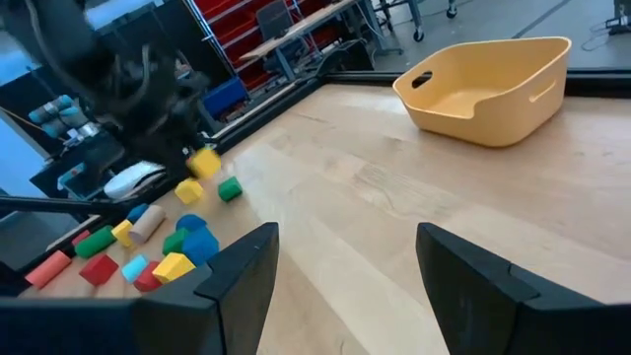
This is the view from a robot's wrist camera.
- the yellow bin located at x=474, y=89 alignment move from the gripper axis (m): 0.18 to the right / 0.02 up
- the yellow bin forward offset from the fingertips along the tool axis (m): 0.30
